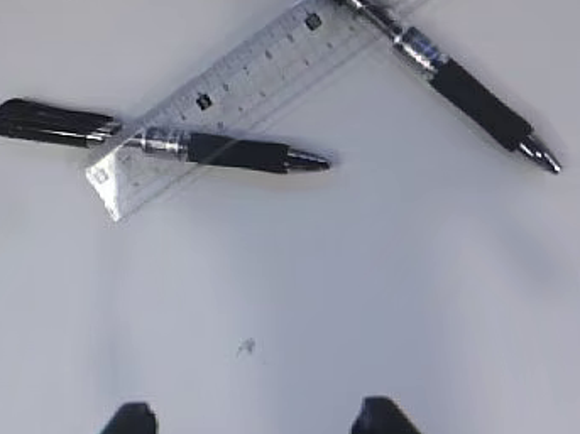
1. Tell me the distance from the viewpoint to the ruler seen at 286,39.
306 millimeters
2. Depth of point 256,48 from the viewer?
308 millimeters
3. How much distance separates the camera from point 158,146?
316 millimeters
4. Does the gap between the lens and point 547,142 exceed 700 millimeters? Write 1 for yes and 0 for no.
0
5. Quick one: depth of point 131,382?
327 millimeters
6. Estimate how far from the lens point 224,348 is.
319 millimeters
